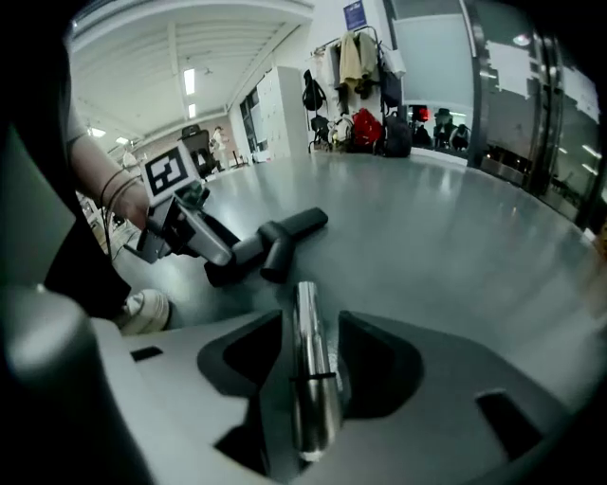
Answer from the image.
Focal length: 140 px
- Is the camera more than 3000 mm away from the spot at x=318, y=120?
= no
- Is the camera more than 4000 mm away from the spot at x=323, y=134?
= no
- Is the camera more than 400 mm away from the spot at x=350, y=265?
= no
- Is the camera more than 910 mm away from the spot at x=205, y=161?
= yes
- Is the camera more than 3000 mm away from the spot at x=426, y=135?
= no
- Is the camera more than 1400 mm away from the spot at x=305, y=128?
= yes
